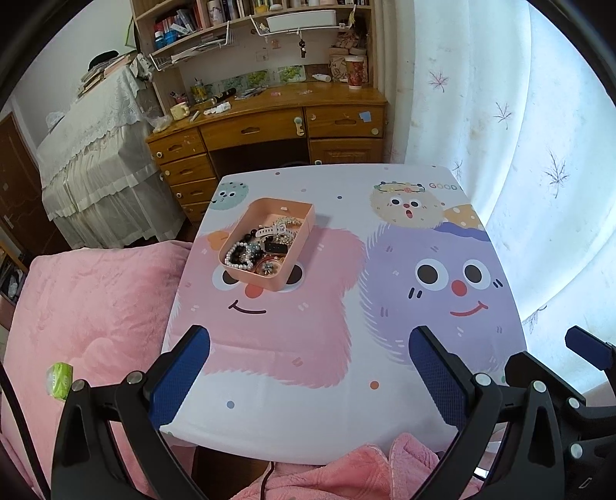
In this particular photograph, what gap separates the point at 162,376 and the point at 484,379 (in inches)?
4.61

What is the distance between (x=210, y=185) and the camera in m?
1.177

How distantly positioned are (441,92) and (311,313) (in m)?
0.650

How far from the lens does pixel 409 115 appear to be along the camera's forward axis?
608 millimetres

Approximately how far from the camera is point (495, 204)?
0.365 metres

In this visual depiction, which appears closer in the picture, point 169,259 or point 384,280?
point 384,280

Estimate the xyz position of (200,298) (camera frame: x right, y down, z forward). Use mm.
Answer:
(-199, 70, 411)

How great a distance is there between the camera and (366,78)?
0.950m

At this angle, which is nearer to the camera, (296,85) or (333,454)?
(333,454)

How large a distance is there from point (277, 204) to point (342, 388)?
367 mm

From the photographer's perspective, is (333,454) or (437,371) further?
(333,454)

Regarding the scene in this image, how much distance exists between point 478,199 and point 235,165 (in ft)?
4.070

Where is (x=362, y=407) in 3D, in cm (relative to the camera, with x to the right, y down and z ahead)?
(7.7, 20.3, 27.7)

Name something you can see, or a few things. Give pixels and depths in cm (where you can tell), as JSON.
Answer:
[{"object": "pink quilted bed", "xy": [89, 308]}, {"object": "pearl bracelet", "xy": [236, 262]}, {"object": "pink tray", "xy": [257, 284], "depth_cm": 40.3}, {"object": "printed table", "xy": [308, 415], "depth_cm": 27.9}, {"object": "white curtain", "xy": [539, 154]}, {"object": "wooden desk", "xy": [270, 127], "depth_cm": 90.4}]

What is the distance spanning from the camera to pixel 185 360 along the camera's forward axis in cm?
8.4

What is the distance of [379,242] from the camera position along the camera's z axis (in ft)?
1.431

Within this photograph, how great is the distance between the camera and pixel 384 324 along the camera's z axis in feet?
1.130

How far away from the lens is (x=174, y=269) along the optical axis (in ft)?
2.184
